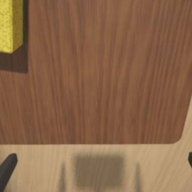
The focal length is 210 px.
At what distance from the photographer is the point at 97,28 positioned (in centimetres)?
22.9

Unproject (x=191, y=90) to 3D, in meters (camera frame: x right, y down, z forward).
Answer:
(0.121, -0.006, 0.265)

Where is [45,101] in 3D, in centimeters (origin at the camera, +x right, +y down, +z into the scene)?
(-6.5, 0.7, 27.0)

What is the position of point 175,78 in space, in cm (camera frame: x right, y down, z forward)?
(9.7, -2.2, 25.7)

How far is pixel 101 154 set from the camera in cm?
31.4

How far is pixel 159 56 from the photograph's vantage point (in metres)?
0.244

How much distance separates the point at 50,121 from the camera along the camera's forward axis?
285 mm

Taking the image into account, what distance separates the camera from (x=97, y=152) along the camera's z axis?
31.2 centimetres

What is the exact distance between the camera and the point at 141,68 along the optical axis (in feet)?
0.822

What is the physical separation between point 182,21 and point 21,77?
195 millimetres

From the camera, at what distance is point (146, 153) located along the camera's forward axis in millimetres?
313

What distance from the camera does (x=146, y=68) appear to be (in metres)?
0.251

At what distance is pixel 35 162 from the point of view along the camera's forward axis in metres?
0.320
